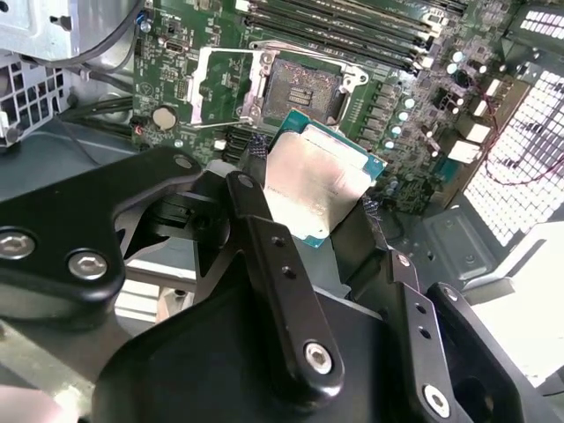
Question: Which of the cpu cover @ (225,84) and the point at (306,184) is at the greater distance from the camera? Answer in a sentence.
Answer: It's the cpu cover @ (225,84).

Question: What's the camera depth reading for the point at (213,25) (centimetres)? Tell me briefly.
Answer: Estimated at 27.5 centimetres.

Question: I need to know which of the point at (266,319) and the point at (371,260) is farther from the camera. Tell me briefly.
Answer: Looks like the point at (371,260).

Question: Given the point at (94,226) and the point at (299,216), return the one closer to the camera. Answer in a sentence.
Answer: The closer one is the point at (94,226).

